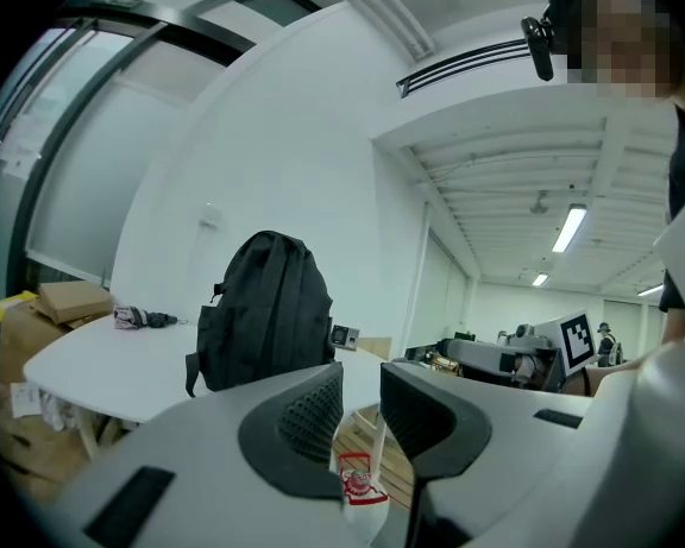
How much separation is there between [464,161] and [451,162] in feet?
0.479

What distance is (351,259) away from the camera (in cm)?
136.5

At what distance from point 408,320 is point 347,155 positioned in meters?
1.806

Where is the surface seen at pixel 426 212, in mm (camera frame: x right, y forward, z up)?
(1078, 2126, 819)

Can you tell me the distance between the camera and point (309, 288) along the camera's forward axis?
45.8cm

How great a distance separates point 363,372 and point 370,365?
0.369 ft

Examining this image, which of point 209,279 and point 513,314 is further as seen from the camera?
point 513,314

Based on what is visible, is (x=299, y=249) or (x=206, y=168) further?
(x=206, y=168)

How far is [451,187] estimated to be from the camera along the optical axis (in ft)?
6.450

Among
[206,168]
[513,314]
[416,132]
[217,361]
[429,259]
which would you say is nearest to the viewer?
[217,361]

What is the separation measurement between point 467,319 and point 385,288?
401.3cm

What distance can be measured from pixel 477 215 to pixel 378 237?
2.020 meters

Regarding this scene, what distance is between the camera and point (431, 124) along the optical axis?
109.0 centimetres

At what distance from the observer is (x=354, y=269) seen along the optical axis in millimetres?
1400

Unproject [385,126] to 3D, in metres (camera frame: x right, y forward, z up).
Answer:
(0.345, 1.271, 1.274)

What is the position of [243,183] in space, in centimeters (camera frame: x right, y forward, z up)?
(-52.1, 83.4, 47.1)

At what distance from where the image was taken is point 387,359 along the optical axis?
1.812 metres

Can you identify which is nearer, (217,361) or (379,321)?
(217,361)

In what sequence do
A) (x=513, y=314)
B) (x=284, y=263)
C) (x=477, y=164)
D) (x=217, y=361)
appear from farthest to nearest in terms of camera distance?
(x=513, y=314), (x=477, y=164), (x=284, y=263), (x=217, y=361)

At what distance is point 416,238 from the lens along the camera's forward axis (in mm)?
2029

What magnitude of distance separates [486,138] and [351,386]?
2.162m

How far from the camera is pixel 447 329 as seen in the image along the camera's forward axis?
11.840 feet

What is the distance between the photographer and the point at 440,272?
2.961m
